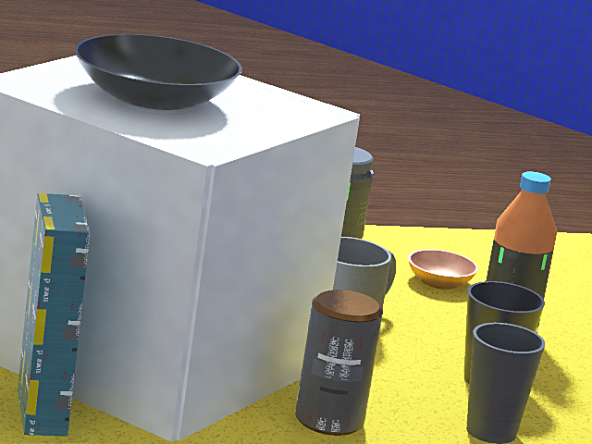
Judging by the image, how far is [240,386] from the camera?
1.90 meters

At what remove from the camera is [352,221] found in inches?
92.02

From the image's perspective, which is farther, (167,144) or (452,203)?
(452,203)

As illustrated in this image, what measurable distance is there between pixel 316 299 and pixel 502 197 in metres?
3.32

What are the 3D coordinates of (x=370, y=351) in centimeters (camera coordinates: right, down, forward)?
(6.8, 11.8, 186.4)

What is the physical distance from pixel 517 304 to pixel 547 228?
9.7 cm

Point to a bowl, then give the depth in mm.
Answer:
(156, 67), 1947 mm

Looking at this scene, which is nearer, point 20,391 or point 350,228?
point 20,391

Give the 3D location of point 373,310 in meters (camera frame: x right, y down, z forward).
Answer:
(0.071, 0.081, 1.861)

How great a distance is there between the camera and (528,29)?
228.91 inches

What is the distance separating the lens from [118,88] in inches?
72.16

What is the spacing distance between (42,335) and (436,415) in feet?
1.35

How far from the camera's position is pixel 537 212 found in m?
2.10

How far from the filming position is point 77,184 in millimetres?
1823

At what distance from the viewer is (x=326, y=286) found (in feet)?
6.49

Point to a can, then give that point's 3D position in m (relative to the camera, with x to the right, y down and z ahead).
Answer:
(339, 362), at (0.039, 0.128, 1.856)

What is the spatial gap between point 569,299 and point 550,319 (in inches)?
2.90

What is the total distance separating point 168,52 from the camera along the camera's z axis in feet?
6.41

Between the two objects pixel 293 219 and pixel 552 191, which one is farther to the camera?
pixel 552 191
